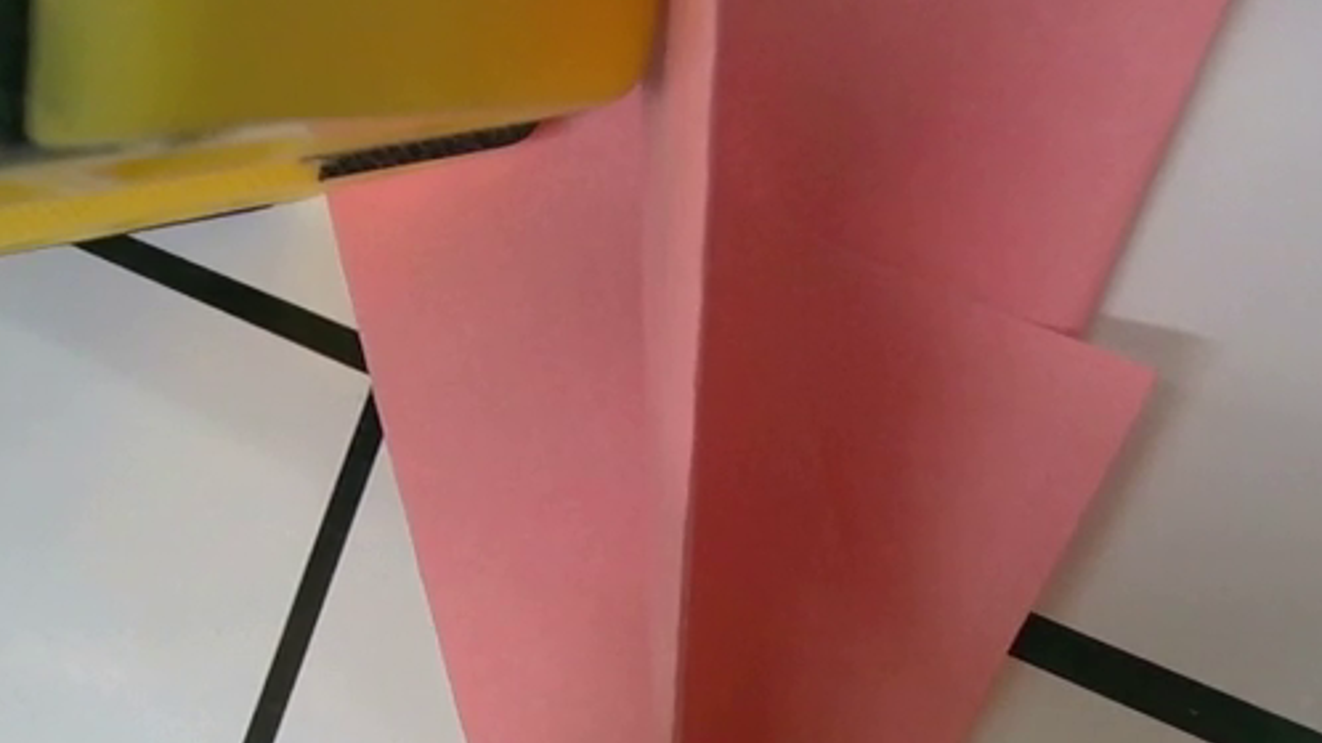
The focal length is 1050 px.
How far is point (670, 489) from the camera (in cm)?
9.8
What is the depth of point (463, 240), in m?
0.109
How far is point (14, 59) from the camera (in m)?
0.037
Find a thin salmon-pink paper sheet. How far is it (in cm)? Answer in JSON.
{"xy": [757, 433], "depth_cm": 9.5}
